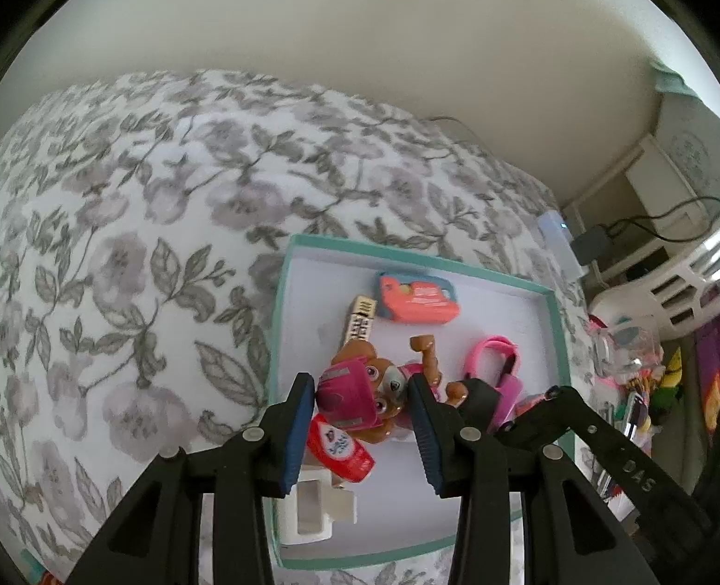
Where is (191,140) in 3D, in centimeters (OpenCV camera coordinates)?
(-17.8, -16.5, 23.5)

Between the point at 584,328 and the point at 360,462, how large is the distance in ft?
1.238

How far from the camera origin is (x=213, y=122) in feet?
0.855

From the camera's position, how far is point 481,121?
0.403 m

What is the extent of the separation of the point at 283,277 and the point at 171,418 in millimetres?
127

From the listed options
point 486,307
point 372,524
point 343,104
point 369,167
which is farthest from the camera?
point 343,104

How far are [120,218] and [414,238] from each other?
0.286 meters

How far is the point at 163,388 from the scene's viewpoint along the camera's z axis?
0.503 ft

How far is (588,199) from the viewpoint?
0.451 m

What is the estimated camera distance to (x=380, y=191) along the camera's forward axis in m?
0.283

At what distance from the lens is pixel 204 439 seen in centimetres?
15.0

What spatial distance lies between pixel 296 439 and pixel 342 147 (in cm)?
30.5

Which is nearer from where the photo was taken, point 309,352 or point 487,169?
point 309,352

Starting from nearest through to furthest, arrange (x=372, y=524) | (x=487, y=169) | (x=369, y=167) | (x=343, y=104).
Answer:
(x=372, y=524) → (x=369, y=167) → (x=343, y=104) → (x=487, y=169)

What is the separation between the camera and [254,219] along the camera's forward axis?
0.227 m

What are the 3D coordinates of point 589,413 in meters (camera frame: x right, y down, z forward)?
(0.143, 0.072, 0.122)

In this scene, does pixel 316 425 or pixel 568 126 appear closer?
pixel 316 425

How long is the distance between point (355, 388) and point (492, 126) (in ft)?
1.668

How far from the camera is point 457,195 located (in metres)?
0.328

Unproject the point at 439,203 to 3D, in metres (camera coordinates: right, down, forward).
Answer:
(0.091, -0.102, 0.306)

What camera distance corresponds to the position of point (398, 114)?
14.76 inches

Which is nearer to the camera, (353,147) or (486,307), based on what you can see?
(486,307)

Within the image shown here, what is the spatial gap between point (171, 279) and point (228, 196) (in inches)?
3.60
